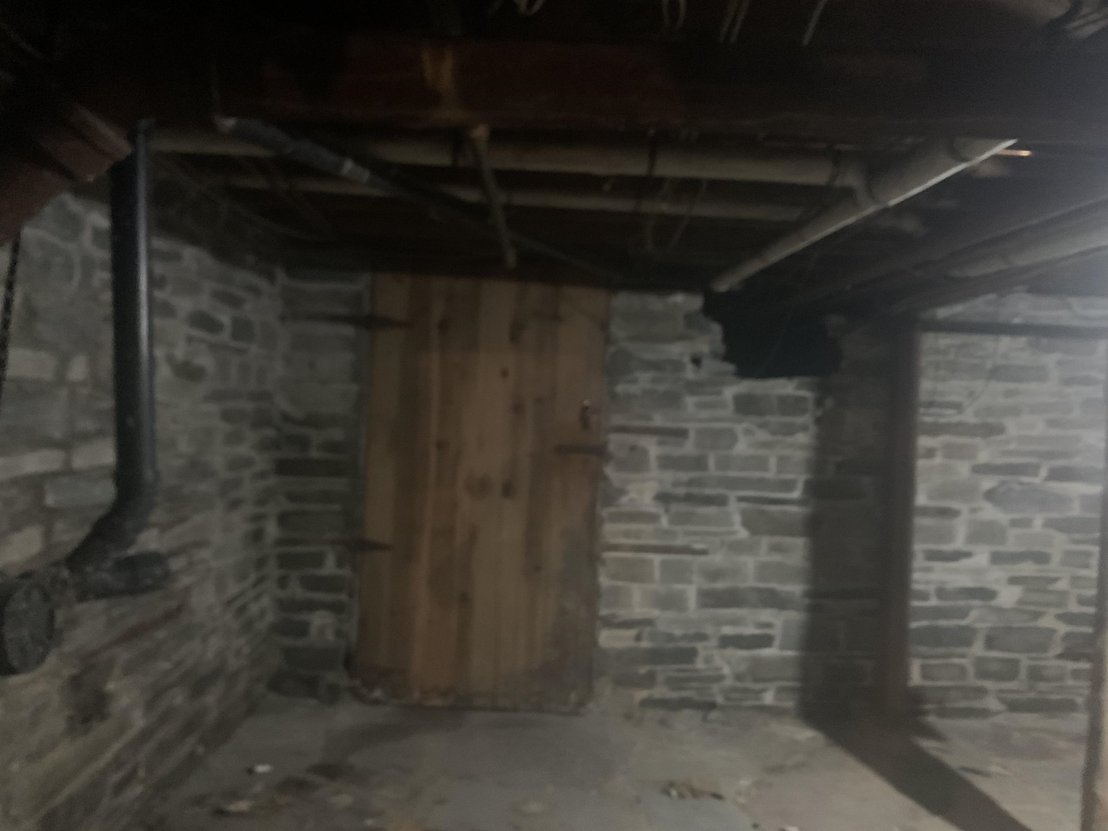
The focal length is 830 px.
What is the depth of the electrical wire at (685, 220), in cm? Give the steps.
Edges: (707, 179), (667, 252)
Real size ~ 21.5 cm
Apparent size = sqrt((707 - 667)**2 + (252 - 179)**2) = 83 px
Distance from the camera = focal length * real size / apparent size = 830 * 21.5 / 83 = 215.0 cm
